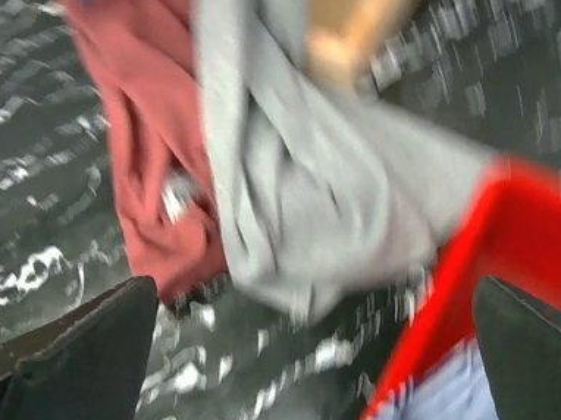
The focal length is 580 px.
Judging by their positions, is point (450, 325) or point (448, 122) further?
point (448, 122)

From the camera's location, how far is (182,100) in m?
0.450

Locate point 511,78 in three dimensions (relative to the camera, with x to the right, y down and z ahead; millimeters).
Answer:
(199, -113, 482)

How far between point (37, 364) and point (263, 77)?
1.222ft

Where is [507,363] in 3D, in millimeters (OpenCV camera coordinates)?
(49, 33, 120)

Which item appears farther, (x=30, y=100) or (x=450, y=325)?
(x=30, y=100)

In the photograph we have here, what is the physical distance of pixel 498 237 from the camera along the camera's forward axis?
422 mm

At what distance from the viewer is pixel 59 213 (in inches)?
19.80

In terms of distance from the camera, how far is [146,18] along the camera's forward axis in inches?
17.27

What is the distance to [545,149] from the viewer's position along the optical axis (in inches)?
17.91

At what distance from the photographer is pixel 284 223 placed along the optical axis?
42.5 cm

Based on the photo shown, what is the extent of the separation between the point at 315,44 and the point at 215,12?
0.273 ft

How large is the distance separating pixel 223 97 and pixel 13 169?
0.733ft

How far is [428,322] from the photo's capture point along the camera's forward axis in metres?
0.349

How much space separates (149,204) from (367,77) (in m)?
0.216

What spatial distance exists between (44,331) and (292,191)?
0.325 m

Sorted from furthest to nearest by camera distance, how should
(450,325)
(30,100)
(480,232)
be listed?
(30,100)
(450,325)
(480,232)

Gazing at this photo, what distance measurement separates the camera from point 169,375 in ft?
1.441

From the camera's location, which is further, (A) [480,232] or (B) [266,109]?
(B) [266,109]

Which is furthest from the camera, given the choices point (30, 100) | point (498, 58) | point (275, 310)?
point (30, 100)

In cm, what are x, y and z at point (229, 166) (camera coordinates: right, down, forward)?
(-3.6, -3.1, 42.1)

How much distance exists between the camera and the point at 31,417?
87mm

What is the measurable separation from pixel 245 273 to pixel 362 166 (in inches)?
4.65
